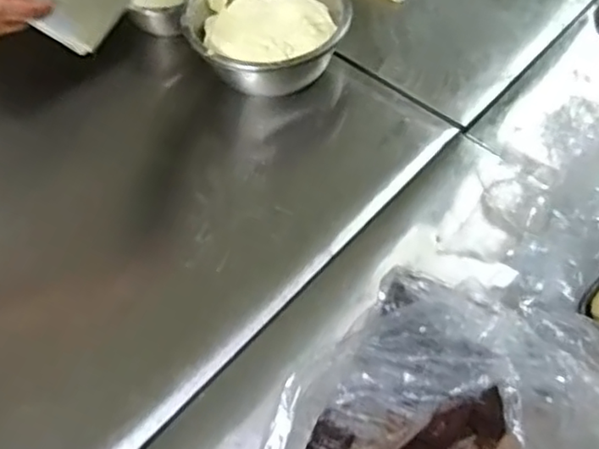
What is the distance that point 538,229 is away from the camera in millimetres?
806

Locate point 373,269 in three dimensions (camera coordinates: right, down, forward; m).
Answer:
(0.098, 0.058, 0.838)

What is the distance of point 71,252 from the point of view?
1.012 meters

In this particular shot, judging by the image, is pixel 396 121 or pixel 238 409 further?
pixel 396 121

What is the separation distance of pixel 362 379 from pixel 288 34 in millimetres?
581

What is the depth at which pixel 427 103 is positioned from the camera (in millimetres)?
996

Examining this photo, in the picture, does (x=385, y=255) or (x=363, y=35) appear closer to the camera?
(x=385, y=255)

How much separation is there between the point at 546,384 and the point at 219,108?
28.77 inches

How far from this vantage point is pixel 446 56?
1.054 metres

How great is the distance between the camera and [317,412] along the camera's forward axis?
0.700 meters

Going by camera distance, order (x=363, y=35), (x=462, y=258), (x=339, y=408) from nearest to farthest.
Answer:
(x=339, y=408), (x=462, y=258), (x=363, y=35)

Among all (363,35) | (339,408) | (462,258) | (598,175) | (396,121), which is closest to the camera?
(339,408)

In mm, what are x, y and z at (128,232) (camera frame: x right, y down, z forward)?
(-277, 12, 1059)

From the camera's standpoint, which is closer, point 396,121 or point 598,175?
point 598,175

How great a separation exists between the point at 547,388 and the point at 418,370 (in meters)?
0.129

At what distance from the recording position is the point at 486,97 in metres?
0.994

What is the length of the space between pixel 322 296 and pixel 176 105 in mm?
520

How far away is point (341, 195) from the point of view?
906 mm

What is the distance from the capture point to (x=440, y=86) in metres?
1.013

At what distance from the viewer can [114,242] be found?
1043 mm

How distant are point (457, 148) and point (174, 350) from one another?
492mm

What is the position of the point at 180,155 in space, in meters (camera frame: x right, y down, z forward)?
(-0.204, -0.121, 1.117)

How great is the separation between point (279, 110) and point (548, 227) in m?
0.467
